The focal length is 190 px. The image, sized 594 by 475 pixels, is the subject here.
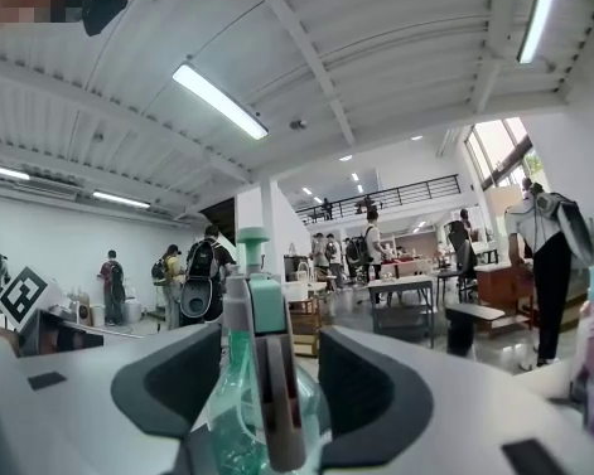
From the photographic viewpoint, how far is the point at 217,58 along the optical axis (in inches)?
47.86

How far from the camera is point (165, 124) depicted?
5.914 feet

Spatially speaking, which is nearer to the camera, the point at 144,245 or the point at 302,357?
the point at 302,357

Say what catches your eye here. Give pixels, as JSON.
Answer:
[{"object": "bottle", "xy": [237, 420]}]

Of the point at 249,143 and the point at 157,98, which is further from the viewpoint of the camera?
the point at 249,143

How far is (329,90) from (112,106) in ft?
7.745

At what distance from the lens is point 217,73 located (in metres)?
1.372

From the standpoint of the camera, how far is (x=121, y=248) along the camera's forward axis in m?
3.439

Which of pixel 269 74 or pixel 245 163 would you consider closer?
pixel 269 74

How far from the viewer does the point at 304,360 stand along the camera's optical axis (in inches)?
75.27

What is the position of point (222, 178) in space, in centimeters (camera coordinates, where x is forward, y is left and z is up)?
(345.2, 144.8, 118.2)

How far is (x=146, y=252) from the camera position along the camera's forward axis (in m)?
3.969

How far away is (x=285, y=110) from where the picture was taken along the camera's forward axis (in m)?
2.062

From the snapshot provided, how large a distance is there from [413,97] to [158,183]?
4.506 meters

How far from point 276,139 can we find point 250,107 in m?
0.730

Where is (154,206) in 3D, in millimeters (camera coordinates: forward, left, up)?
(3439, 3123, 698)

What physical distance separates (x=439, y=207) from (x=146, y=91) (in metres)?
5.987

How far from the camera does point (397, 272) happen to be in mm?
2245
